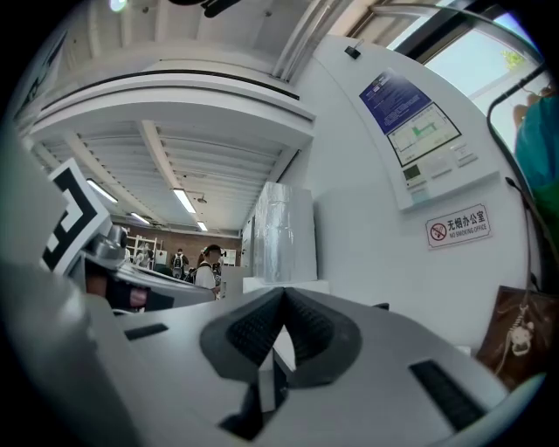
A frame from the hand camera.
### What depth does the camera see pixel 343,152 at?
approximately 81.8 centimetres

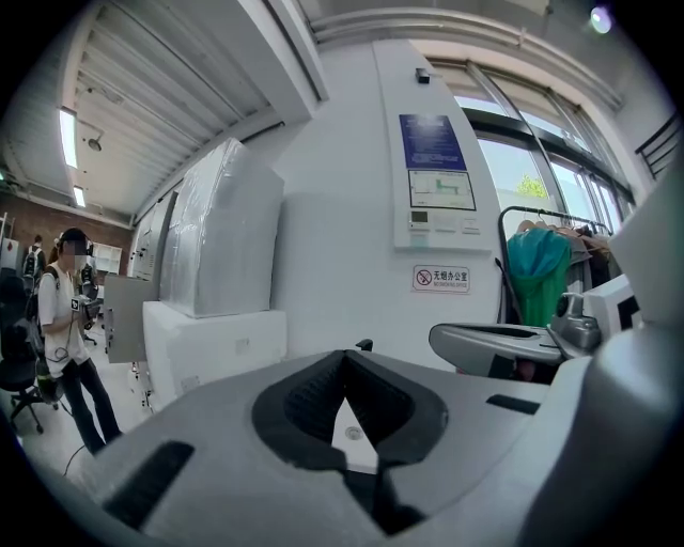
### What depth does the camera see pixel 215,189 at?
approximately 41.6 centimetres

